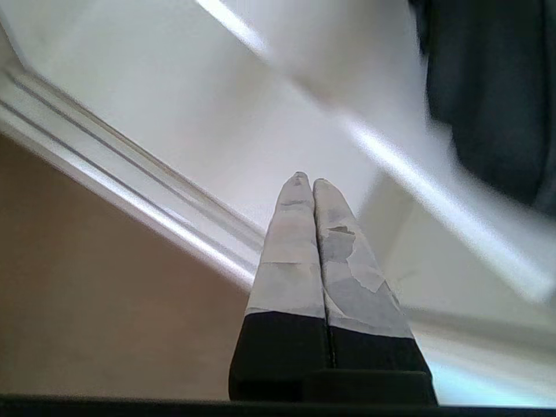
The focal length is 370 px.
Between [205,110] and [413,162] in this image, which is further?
[205,110]

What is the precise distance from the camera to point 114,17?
2.227 ft

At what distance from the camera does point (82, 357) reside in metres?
0.636

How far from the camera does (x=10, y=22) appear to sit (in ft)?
1.512

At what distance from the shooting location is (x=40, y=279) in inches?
24.74

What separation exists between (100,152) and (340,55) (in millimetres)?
484

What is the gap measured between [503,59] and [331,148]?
1.890 feet

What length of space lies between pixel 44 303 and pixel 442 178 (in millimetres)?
648

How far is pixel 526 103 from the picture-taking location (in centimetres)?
26.0

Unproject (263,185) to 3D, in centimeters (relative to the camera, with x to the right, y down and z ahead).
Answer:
(-3.1, -4.6, 74.4)

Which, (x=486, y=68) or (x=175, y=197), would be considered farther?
(x=175, y=197)

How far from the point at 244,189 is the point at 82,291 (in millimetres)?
345

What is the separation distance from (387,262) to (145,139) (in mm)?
536

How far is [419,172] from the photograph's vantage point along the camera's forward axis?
12.71 inches

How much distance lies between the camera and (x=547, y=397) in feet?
1.083

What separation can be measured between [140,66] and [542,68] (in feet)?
2.071

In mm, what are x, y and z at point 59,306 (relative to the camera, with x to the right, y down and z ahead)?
(-378, 169, 633)

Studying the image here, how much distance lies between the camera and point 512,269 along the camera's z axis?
35.1 cm

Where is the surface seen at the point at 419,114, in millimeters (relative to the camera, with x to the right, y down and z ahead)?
(126, -84, 333)

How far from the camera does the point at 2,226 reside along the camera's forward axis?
61.8 centimetres

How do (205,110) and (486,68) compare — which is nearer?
(486,68)
